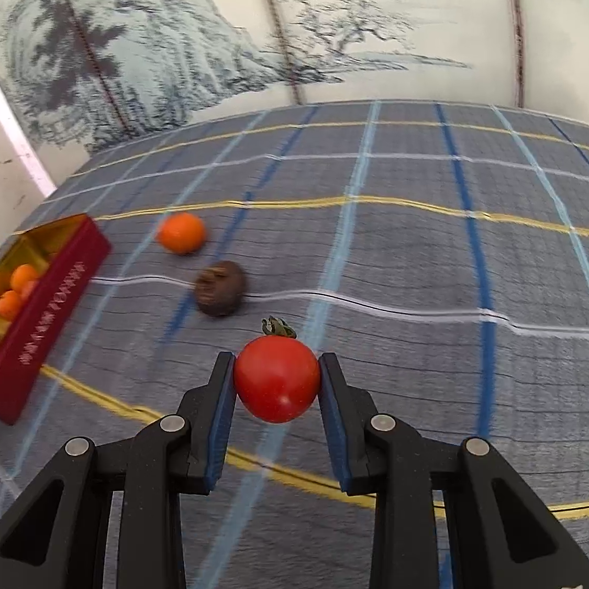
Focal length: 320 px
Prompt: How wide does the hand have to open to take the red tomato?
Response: 3.2 cm

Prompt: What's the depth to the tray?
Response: 25.5 cm

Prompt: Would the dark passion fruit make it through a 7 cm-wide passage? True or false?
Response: true

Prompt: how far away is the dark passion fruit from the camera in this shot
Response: 21.4 cm

